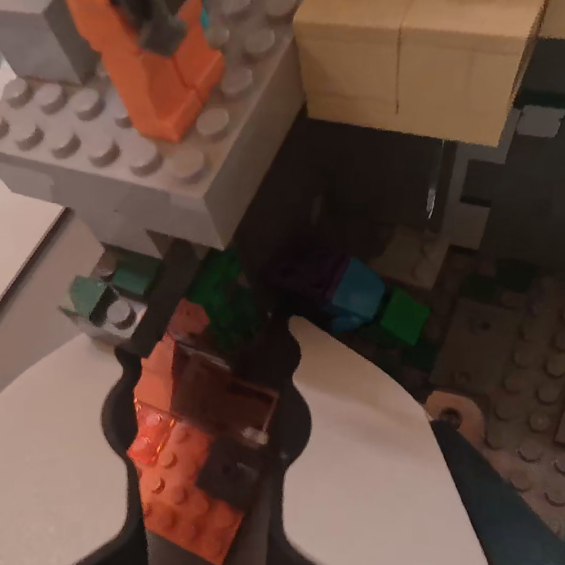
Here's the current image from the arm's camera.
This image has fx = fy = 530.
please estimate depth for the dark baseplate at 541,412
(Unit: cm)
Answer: 14.6
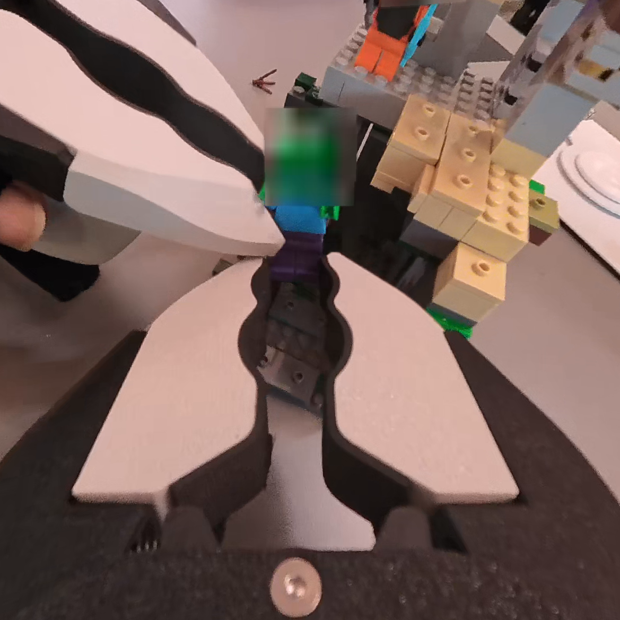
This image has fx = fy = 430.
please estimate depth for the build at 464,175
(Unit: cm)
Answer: 12.7
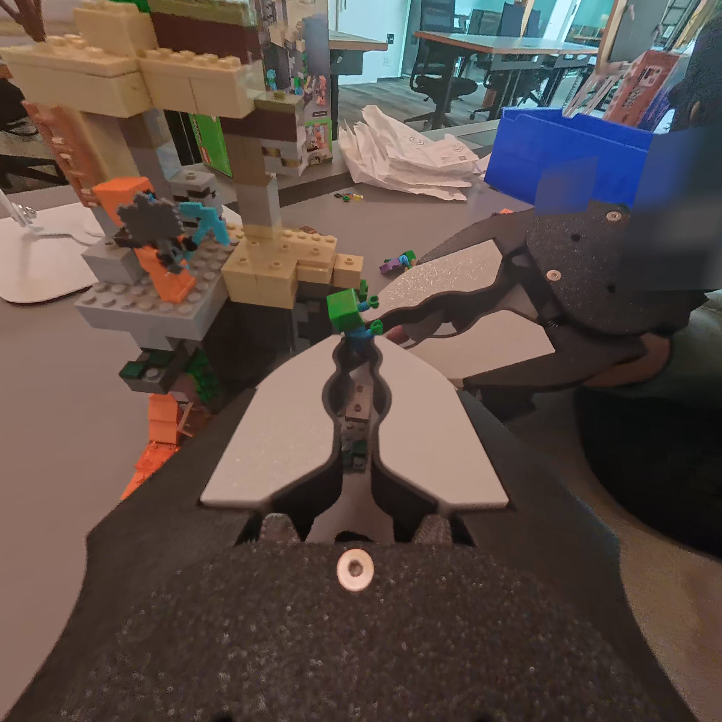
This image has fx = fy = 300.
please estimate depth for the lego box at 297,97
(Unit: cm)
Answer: 12.6
